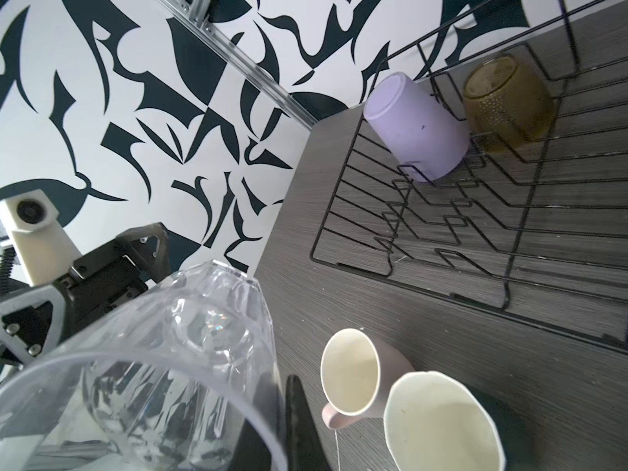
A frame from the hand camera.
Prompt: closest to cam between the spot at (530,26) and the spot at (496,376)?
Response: the spot at (496,376)

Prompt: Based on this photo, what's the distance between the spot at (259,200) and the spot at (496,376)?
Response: 26.4 inches

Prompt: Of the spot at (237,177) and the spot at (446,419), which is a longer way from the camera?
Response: the spot at (237,177)

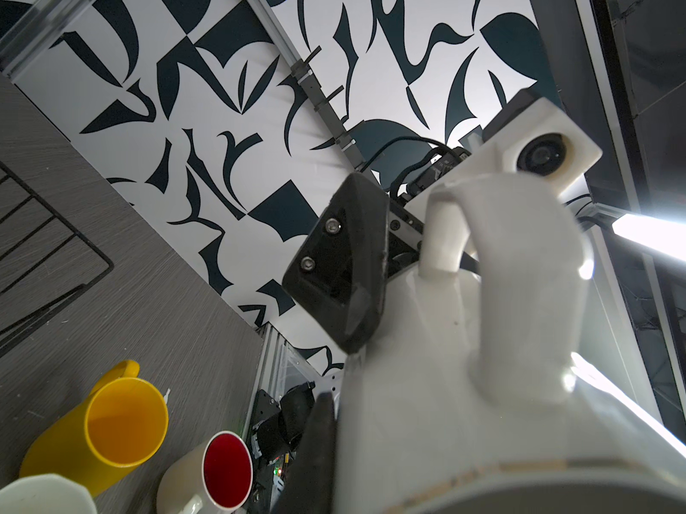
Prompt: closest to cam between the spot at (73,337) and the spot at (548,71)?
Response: the spot at (73,337)

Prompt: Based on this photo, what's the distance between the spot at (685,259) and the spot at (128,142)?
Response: 45.5 inches

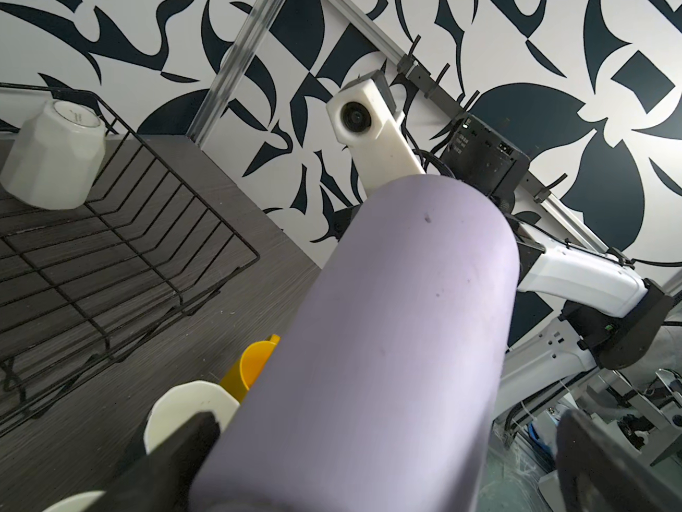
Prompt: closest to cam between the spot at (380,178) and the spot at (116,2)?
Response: the spot at (380,178)

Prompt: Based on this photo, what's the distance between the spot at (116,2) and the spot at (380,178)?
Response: 23.2 inches

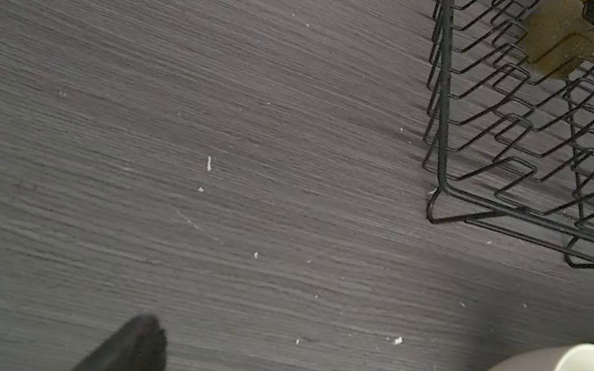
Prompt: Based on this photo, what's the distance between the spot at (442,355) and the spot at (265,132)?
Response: 8.0 inches

